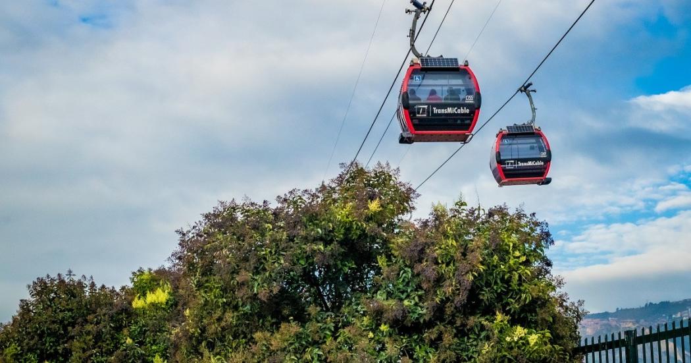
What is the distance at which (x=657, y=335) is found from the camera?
1270cm

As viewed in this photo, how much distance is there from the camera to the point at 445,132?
18.5m

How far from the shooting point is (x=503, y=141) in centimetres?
2286

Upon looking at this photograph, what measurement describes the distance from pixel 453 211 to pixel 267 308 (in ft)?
15.4

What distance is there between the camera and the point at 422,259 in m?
15.9

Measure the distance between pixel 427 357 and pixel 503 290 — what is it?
195cm

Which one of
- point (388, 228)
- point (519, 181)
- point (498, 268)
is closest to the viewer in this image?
point (498, 268)

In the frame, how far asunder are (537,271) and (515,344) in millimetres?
1685

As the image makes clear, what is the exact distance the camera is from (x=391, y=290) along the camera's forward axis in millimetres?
16281

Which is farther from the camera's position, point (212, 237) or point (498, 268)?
point (212, 237)

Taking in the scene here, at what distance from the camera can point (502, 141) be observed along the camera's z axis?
22859 mm

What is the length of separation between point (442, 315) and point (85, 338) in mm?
13784

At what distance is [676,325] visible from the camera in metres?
12.2

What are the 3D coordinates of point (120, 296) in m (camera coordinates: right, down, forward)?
(-7.41, 3.77, 27.14)

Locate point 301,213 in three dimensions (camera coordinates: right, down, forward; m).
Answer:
(-0.96, 0.70, 17.86)

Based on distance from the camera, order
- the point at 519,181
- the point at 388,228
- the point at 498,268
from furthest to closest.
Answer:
the point at 519,181, the point at 388,228, the point at 498,268

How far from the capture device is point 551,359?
1502cm

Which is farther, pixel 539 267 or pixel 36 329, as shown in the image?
pixel 36 329

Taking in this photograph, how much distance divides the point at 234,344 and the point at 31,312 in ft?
34.8

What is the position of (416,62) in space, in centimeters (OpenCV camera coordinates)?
(160, -267, 1844)

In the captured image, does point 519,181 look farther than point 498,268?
Yes

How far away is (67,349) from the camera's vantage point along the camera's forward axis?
86.0ft

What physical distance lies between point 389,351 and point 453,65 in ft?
22.4
